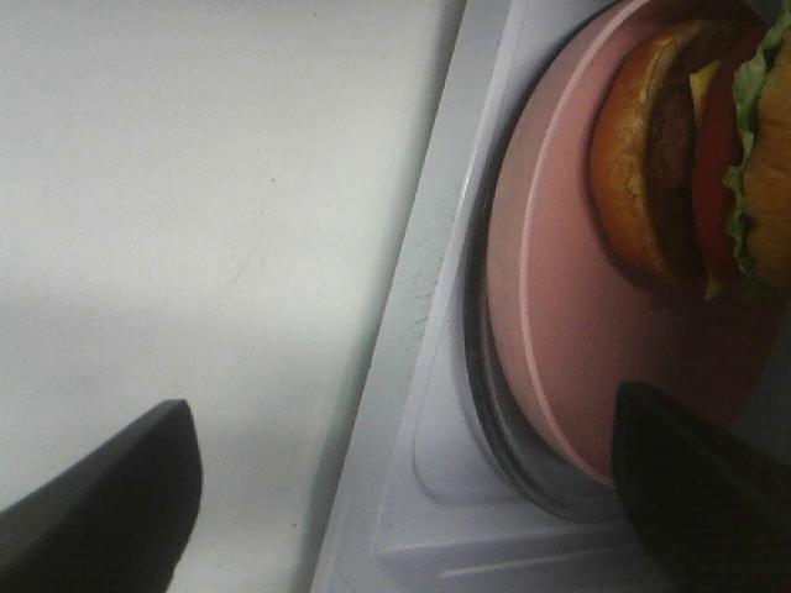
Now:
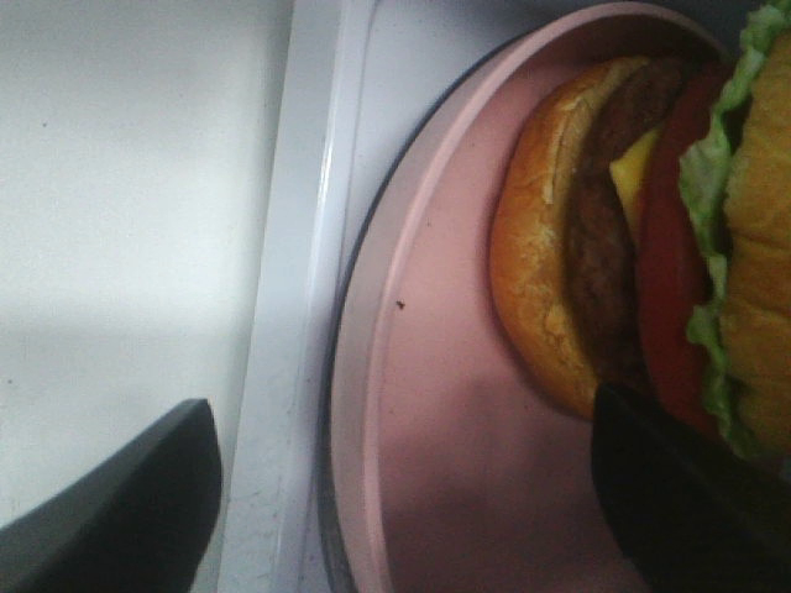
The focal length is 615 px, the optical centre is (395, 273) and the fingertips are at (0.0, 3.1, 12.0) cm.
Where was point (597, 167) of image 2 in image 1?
[678, 80]
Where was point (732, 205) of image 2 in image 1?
[762, 103]
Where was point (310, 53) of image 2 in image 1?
out of view
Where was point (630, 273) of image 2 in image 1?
[691, 147]
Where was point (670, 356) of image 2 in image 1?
[710, 198]
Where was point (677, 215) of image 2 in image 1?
[728, 107]
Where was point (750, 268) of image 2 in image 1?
[768, 141]
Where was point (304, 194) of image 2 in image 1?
[482, 68]
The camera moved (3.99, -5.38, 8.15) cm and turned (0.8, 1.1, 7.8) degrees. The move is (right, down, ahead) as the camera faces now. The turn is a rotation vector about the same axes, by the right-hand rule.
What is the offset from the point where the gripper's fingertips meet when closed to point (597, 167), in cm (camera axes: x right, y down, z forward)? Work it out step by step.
In image 1: (678, 80)
Lens distortion: small
Corrected for the turn = (678, 80) rotated by (-0.8, -1.1, -7.8) degrees = (635, 56)
Parallax in y = 56 − 167 = -111 px
Pixels from centre = 56 − 273 = -217 px
Depth = (focal length × move down − pixels from centre × move ahead) ÷ parallax = (615 × (-5.38) − (-217) × 8.15) ÷ (-111) = (-3308.7 − (-1768.55)) ÷ (-111) = -1540.15 ÷ (-111) = 13.9 cm
Right of the camera = (x − centre x) × depth ÷ focal length = (597 − 395) × 13.9 ÷ 615 = 4.6 cm
Down from the camera = (y − centre y) × depth ÷ focal length = (167 − 273) × 13.9 ÷ 615 = -2.4 cm
From the fingertips = (right, down, depth) − fingertips = (4.6, -2.4, 13.9) − (0.0, 3.1, 12.0) = (4.6, -5.5, 1.9) cm
Between the fingers? no
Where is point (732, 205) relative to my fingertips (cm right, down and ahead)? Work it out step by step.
In image 1: (762, 103)
Lens distortion: small
Corrected for the turn = (762, 103) rotated by (-0.8, -1.1, -7.8) degrees = (719, 67)
Parallax in y = 67 − 205 = -138 px
Pixels from centre = 67 − 273 = -206 px
Depth = (focal length × move down − pixels from centre × move ahead) ÷ parallax = (615 × (-5.38) − (-206) × 8.15) ÷ (-138) = (-3308.7 − (-1678.9)) ÷ (-138) = -1629.8 ÷ (-138) = 11.8 cm
Right of the camera = (x − centre x) × depth ÷ focal length = (732 − 395) × 11.8 ÷ 615 = 6.5 cm
Down from the camera = (y − centre y) × depth ÷ focal length = (205 − 273) × 11.8 ÷ 615 = -1.3 cm
From the fingertips = (right, down, depth) − fingertips = (6.5, -1.3, 11.8) − (0.0, 3.1, 12.0) = (6.5, -4.4, -0.2) cm
Between the fingers? no
